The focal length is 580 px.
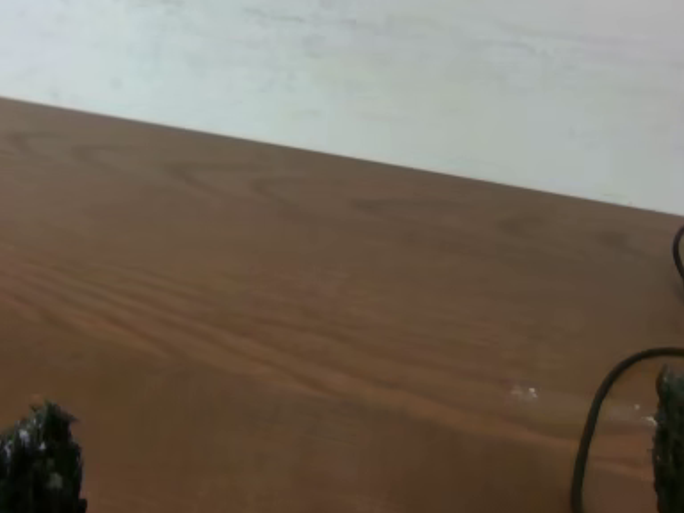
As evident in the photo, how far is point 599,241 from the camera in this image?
512 millimetres

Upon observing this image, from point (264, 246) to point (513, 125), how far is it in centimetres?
28.5

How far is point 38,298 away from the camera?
1.312 ft

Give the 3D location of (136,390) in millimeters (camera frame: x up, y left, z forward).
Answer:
(-77, 117, 334)

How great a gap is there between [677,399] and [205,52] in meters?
0.625

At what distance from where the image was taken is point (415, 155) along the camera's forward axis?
2.031 feet

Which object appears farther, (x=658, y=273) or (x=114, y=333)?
(x=658, y=273)

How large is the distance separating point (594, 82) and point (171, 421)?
1.534 feet

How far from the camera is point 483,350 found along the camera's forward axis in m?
0.379

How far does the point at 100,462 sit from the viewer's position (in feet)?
0.960

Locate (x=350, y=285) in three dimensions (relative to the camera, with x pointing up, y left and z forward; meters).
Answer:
(-0.022, -0.006, 0.432)

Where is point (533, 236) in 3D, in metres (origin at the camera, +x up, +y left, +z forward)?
(0.018, -0.171, 0.511)

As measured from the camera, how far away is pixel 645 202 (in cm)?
57.5

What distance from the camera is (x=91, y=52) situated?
665mm

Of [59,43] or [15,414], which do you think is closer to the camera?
[15,414]

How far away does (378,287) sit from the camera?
0.432 m

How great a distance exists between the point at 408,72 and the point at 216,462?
1.392 feet

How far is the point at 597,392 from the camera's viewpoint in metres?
0.351

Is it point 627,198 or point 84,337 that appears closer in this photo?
point 84,337

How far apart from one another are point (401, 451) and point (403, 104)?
1.275 feet

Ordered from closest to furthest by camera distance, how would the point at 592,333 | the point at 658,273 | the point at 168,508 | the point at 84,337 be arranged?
1. the point at 168,508
2. the point at 84,337
3. the point at 592,333
4. the point at 658,273

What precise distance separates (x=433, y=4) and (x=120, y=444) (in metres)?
0.456

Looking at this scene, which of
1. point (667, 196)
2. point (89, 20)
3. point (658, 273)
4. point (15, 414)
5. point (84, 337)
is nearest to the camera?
point (15, 414)
